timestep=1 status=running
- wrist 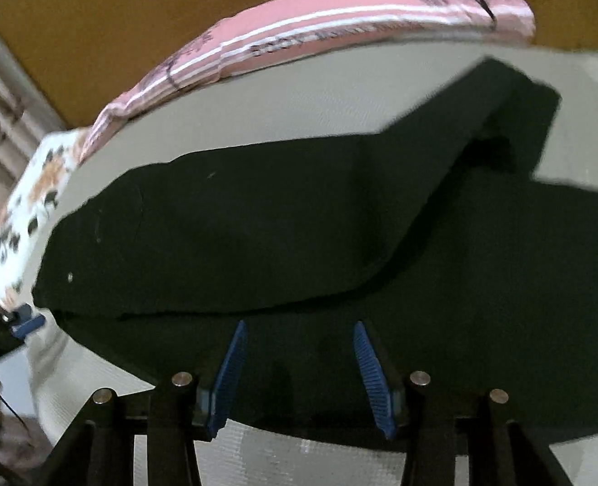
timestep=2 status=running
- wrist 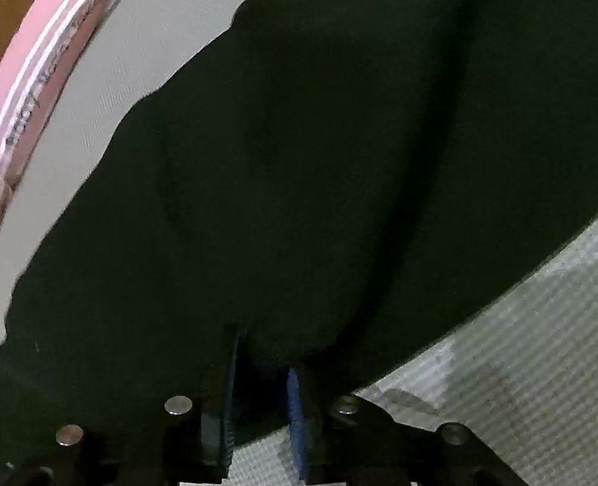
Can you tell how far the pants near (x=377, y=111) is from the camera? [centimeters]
About 11.4 cm
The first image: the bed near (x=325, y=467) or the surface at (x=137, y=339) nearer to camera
The bed near (x=325, y=467)
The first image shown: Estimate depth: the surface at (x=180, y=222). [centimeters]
About 23.5 cm
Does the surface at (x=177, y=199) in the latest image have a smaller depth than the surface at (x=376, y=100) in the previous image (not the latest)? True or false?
True
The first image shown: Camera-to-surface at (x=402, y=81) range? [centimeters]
About 28.2 cm
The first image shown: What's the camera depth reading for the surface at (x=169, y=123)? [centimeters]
About 45.1 cm
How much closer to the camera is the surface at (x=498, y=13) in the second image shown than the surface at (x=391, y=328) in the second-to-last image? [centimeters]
5.2 cm
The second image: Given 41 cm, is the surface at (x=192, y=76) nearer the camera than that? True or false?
True
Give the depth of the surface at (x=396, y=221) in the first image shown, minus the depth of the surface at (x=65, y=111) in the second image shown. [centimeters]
-18.8 cm
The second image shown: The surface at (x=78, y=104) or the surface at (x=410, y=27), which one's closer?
The surface at (x=410, y=27)
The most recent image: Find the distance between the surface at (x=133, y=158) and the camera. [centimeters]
About 18.4 cm
